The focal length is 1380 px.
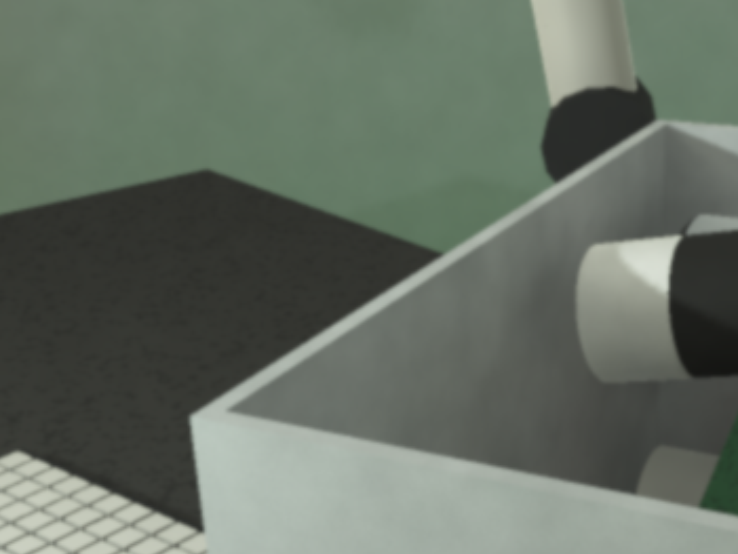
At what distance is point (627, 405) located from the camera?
0.727 meters

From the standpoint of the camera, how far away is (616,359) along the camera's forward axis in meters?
0.564

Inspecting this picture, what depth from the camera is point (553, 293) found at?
619mm

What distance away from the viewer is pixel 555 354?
631mm

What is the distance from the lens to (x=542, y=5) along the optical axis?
0.765m
